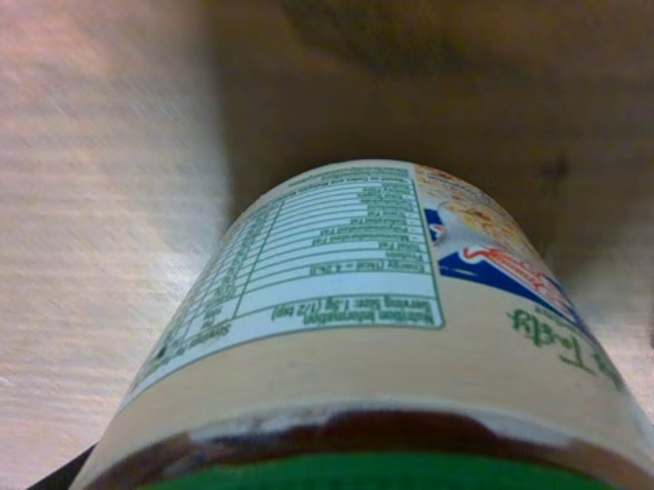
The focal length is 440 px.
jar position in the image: column 379, row 313
